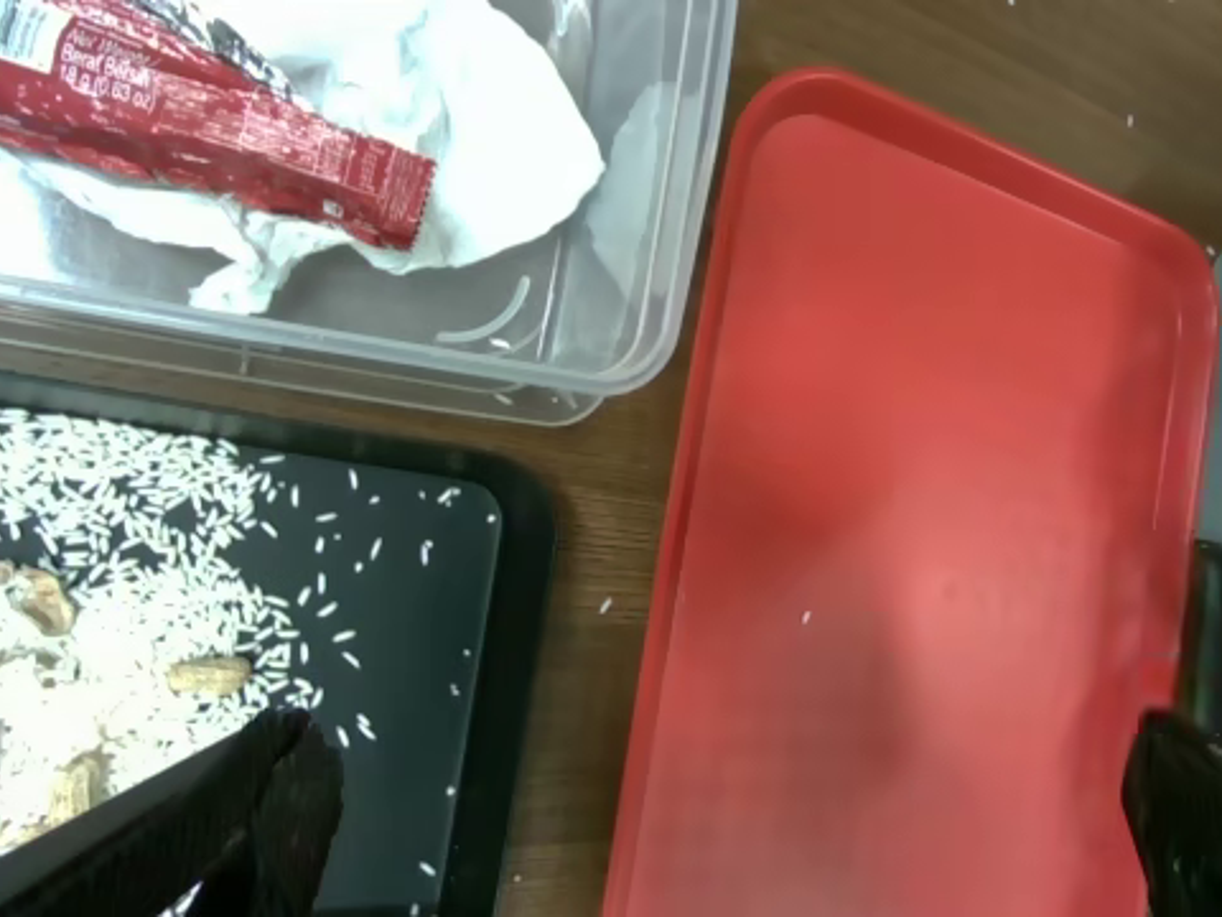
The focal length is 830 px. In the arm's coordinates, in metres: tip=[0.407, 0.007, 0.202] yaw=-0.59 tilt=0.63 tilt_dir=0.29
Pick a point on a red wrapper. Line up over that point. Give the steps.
Red wrapper: pixel (174, 115)
Where the gripper would land: (472, 562)
Offset right in the image ≈ -0.083 m
Offset up in the image ≈ 0.122 m
Image right, in the arm's axes = (cos(yaw), sin(yaw)) = (cos(-0.59), sin(-0.59)) = (0.831, -0.556)
Image up, in the arm's axes = (-sin(yaw), cos(yaw)) = (0.556, 0.831)
Move = offset right · image right + offset up · image up = -0.083 · (0.831, -0.556) + 0.122 · (0.556, 0.831) = (-0.001, 0.148) m
New position = tip + move = (0.407, 0.007) + (-0.001, 0.148) = (0.406, 0.155) m
Distance to move = √((-0.001)² + 0.148²) = 0.148 m
Lined up to begin with (within 0.02 m)? 0.148 ≥ 0.02, so no
